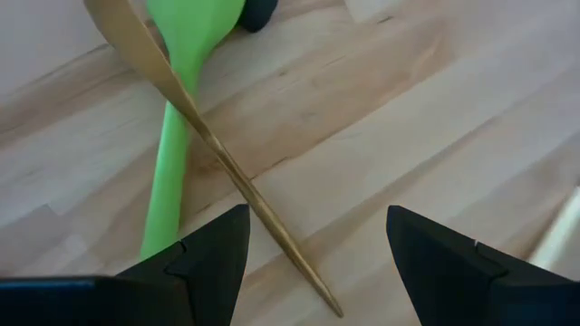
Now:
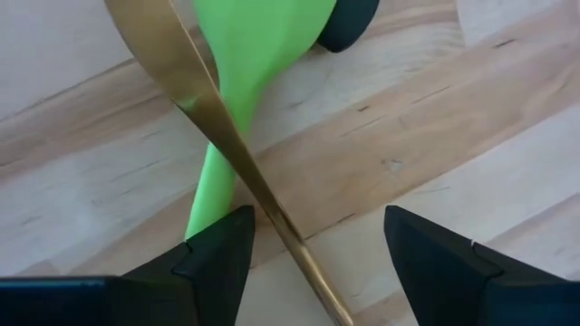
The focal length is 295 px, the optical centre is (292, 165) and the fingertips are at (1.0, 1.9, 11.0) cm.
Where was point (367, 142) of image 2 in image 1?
[289, 100]
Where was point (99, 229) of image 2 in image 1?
[86, 177]
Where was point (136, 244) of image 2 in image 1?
[116, 188]
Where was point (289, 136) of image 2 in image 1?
[228, 98]
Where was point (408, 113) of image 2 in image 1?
[318, 76]
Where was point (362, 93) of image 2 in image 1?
[279, 62]
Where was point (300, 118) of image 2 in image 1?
[234, 83]
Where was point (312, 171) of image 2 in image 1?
[248, 125]
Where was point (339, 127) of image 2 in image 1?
[265, 89]
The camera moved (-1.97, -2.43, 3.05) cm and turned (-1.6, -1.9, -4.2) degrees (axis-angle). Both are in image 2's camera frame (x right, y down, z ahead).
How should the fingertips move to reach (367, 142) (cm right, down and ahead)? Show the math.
Match in image 1: (289, 100)
Lens distortion: small
With the camera's turn undone = (289, 100) rotated by (1.6, 1.9, 4.2) degrees = (304, 92)
Disparity in x = 304 − 367 = -63 px
Pixels from centre = 304 − 292 = 12 px
Depth = (focal length × move right − pixels from centre × move ahead) / disparity = (295 × (-1.97) − 12 × 3.05) / (-63) = (-581.15 − 36.6) / (-63) = -617.75 / (-63) = 9.8 cm
Right of the camera = (x − centre x) × depth / focal length = (367 − 292) × 9.8 / 295 = 2.5 cm
Down from the camera = (y − centre y) × depth / focal length = (142 − 165) × 9.8 / 295 = -0.8 cm
Offset = (right, down, depth) − fingertips = (2.5, -0.8, 9.8) − (1.0, 1.9, 11.0) = (1.5, -2.7, -1.2) cm
Between the fingers? no
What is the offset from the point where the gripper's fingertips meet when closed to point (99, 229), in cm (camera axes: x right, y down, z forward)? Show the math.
Match in image 1: (86, 177)
Lens distortion: small
With the camera's turn undone = (86, 177) rotated by (1.6, 1.9, 4.2) degrees = (100, 154)
Disparity in y = 154 − 229 = -75 px
Pixels from centre = 154 − 165 = -11 px
Depth = (focal length × move down − pixels from centre × move ahead) / disparity = (295 × (-2.43) − (-11) × 3.05) / (-75) = (-716.85 − (-33.55)) / (-75) = -683.3 / (-75) = 9.1 cm
Right of the camera = (x − centre x) × depth / focal length = (99 − 292) × 9.1 / 295 = -6.0 cm
Down from the camera = (y − centre y) × depth / focal length = (229 − 165) × 9.1 / 295 = 2.0 cm
Offset = (right, down, depth) − fingertips = (-6.0, 2.0, 9.1) − (1.0, 1.9, 11.0) = (-7.0, 0.1, -1.9) cm
Between the fingers? no
